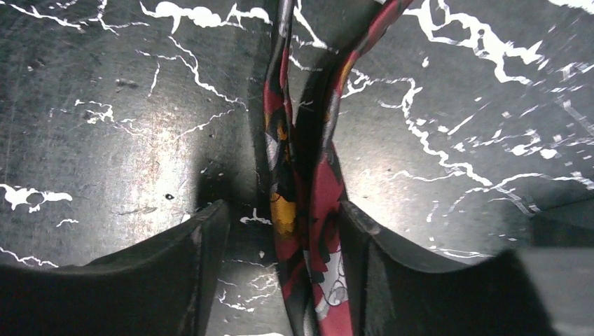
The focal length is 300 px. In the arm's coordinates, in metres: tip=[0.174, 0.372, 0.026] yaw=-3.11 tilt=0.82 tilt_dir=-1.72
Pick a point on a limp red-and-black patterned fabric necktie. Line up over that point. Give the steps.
Limp red-and-black patterned fabric necktie: at (308, 192)
Going straight down, the gripper lands at: (281, 207)
Offset right in the picture: about 0.012 m
Offset up in the picture: about 0.008 m
Picture right, in the arm's axes = (cos(yaw), sin(yaw)) = (cos(-3.11), sin(-3.11)) = (-1.000, -0.032)
Picture up, in the arm's axes = (-sin(yaw), cos(yaw)) = (0.032, -1.000)
Move = offset right * picture right + offset up * picture up = 0.012 * (-1.000, -0.032) + 0.008 * (0.032, -1.000) = (-0.012, -0.008) m
Target = tip + move = (0.174, 0.372) + (-0.012, -0.008) = (0.162, 0.364) m
Distance to move = sqrt((-0.012)^2 + (-0.008)^2) = 0.014 m
Lined up to begin with (within 0.02 m)? 0.014 < 0.02, so yes
